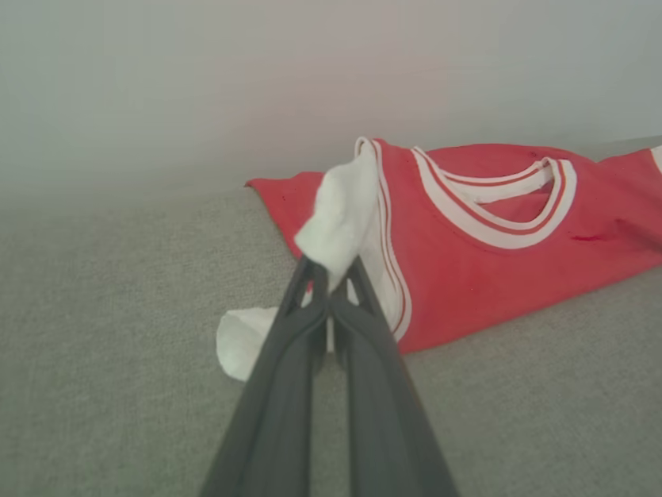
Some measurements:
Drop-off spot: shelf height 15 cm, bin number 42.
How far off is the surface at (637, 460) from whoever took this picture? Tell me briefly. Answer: The depth is 17.7 cm.
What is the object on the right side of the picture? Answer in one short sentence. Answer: It is a red garment with white trim.
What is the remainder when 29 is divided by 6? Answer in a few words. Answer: The remainder is 5.
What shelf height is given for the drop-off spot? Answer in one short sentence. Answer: The shelf height is 15 cm.
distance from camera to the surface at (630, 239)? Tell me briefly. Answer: Somewhere near 27.1 cm.
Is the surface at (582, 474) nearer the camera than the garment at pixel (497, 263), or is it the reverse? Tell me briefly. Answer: the surface at (582, 474)
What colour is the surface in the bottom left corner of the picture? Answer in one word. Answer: Grey
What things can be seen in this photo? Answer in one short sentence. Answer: There is a red garment with white trim, some white cloth, a dark two-fingered gripper, a grey surface and a pale background.
